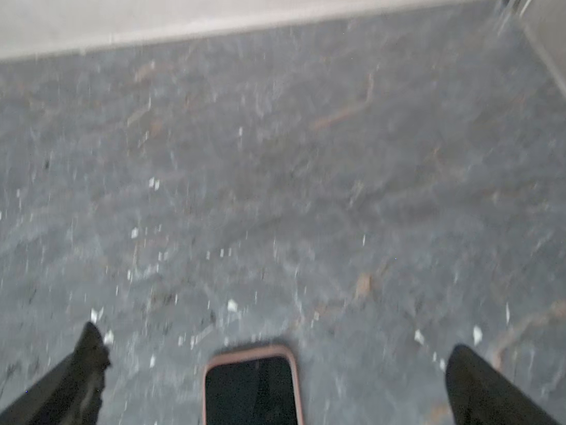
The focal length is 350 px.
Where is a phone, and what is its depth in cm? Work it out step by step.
Location: (253, 410)
Edge pixels: (203, 411), (301, 406)
Size in pixels = sqrt((301 - 203)^2 + (411 - 406)^2) = 98 px
Physical size ≈ 7.6 cm
Distance from the camera = focal length * physical size / size in pixels = 350 * 7.6 / 98 = 27.1 cm
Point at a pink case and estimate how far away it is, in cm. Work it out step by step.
Location: (250, 354)
Edge pixels: (202, 407), (301, 407)
Size in pixels = 301 - 202 = 99 px
Physical size ≈ 7.6 cm
Distance from the camera = focal length * physical size / size in pixels = 350 * 7.6 / 99 = 26.9 cm
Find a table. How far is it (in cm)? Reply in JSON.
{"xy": [285, 182], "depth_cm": 36.8}
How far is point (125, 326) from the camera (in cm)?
31.0
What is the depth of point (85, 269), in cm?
33.6
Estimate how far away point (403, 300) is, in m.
0.306
